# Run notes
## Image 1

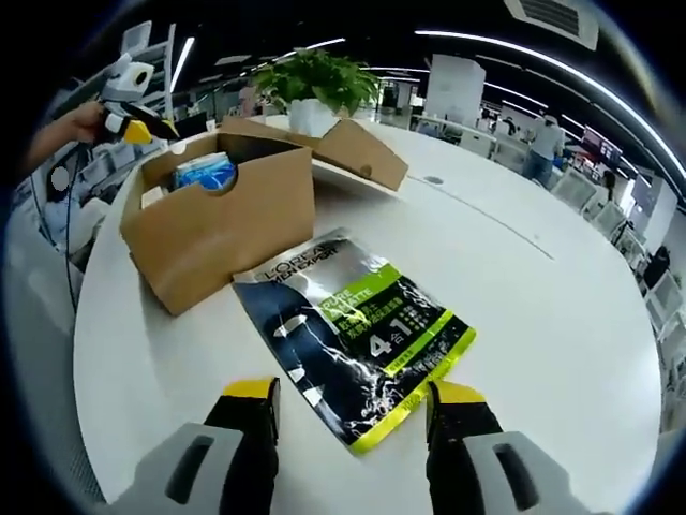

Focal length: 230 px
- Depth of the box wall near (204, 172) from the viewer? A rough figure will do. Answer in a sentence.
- Looking through the camera, the box wall near (204, 172) is about 22 centimetres away.
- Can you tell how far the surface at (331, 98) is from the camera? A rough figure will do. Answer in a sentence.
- The range from the camera to the surface at (331, 98) is 48 centimetres.
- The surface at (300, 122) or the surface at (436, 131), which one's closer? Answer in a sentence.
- In this photo, of the surface at (436, 131) and the surface at (300, 122), the one closer to the camera is the surface at (300, 122).
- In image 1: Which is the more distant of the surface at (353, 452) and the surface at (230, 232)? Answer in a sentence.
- Ranking the surface at (353, 452) and the surface at (230, 232) by depth, the farther comes out as the surface at (230, 232).
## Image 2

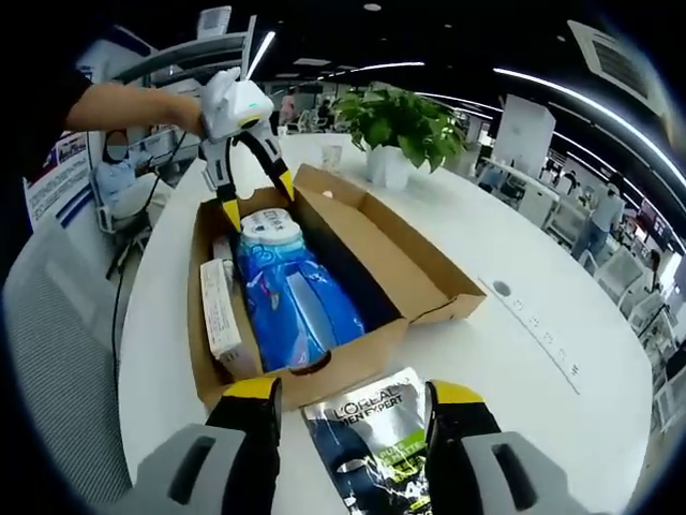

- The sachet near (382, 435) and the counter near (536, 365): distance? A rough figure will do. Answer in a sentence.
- Going straight from the sachet near (382, 435) to the counter near (536, 365) covers 25 centimetres.
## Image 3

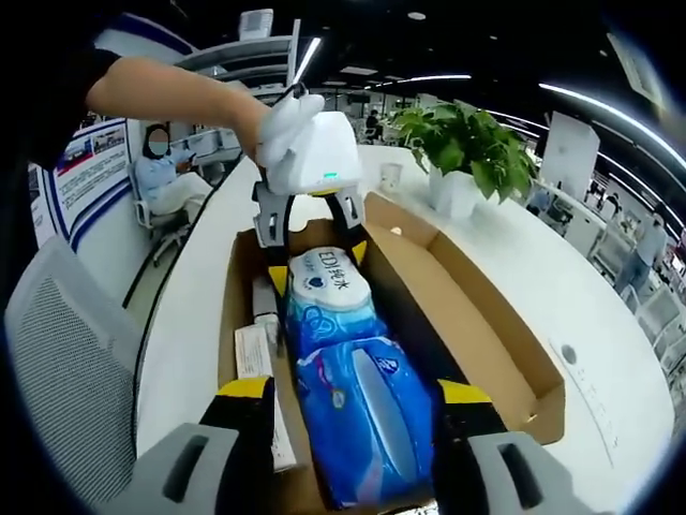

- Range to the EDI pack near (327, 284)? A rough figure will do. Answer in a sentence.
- In camera coordinates, the EDI pack near (327, 284) has a depth of 22 centimetres.
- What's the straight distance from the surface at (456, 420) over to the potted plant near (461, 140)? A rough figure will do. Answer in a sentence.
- The segment joining the surface at (456, 420) and the potted plant near (461, 140) has a length of 52 centimetres.
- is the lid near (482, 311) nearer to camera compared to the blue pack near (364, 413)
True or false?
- false
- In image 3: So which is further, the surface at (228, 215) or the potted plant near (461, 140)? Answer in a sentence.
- Between the surface at (228, 215) and the potted plant near (461, 140), the object deeper in the scene is the surface at (228, 215).
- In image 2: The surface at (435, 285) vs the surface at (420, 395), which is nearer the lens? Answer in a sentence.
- Between the surface at (435, 285) and the surface at (420, 395), the one closer to the camera is the surface at (420, 395).
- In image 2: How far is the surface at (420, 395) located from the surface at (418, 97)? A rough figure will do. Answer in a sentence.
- The straight-line distance between the surface at (420, 395) and the surface at (418, 97) is 64 centimetres.
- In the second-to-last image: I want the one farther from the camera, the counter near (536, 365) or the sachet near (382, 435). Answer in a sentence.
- Between the counter near (536, 365) and the sachet near (382, 435), the object deeper in the scene is the counter.
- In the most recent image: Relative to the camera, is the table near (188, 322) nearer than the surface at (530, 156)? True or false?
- true
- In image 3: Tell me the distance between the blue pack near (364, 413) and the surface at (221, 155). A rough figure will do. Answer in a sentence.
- Between the blue pack near (364, 413) and the surface at (221, 155), the distance is 228 centimetres.
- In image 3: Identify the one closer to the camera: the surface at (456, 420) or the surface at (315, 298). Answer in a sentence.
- Of the two, the surface at (456, 420) and the surface at (315, 298), the one nearest the camera is the surface at (456, 420).
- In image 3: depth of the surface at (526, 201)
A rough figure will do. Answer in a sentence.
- Seen from the camera, the surface at (526, 201) lies at a depth of 271 centimetres.
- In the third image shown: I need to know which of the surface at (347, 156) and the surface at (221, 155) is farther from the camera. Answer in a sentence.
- Of the pair the surface at (347, 156) and the surface at (221, 155), the one farther out is the surface at (221, 155).
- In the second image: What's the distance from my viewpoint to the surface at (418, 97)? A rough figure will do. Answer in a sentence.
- Seen from the camera, the surface at (418, 97) lies at a depth of 43 centimetres.
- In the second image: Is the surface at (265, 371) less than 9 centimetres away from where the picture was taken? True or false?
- false
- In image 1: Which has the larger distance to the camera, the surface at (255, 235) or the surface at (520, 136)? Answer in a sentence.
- From the camera's viewpoint, the farther of the surface at (255, 235) and the surface at (520, 136) is the surface at (520, 136).
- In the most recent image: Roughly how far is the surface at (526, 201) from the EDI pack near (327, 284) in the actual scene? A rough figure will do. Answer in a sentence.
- distance from the surface at (526, 201) to the EDI pack near (327, 284) is roughly 396 centimetres
